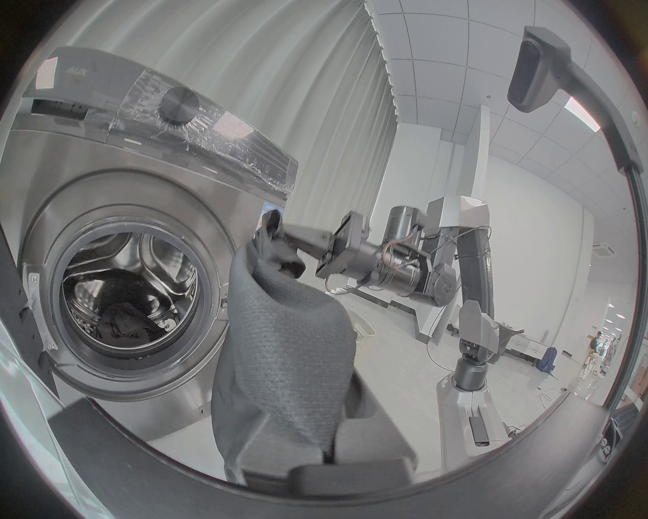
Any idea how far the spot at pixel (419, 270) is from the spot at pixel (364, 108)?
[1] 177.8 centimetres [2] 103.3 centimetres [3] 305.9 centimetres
1
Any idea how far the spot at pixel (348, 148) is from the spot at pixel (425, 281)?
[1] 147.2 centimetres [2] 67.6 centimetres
1
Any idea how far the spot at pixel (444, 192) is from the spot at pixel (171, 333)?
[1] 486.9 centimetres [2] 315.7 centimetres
2
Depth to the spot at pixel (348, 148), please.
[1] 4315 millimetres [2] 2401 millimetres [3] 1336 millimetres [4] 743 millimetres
3
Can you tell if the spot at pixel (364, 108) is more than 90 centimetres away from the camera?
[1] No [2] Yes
2
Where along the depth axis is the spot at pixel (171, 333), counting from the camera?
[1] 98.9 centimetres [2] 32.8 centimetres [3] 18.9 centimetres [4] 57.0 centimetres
2
